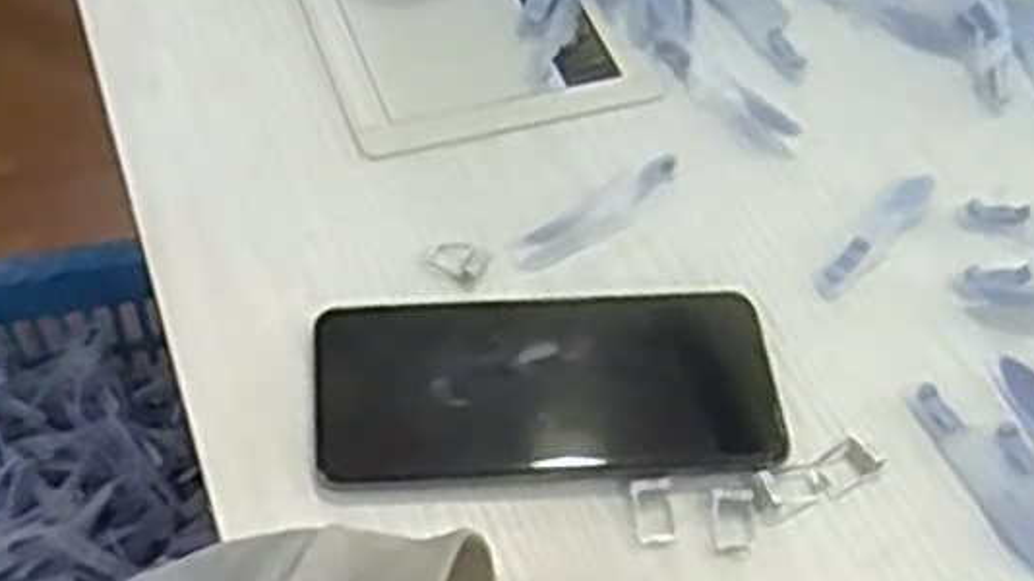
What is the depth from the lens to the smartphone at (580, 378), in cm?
49.0
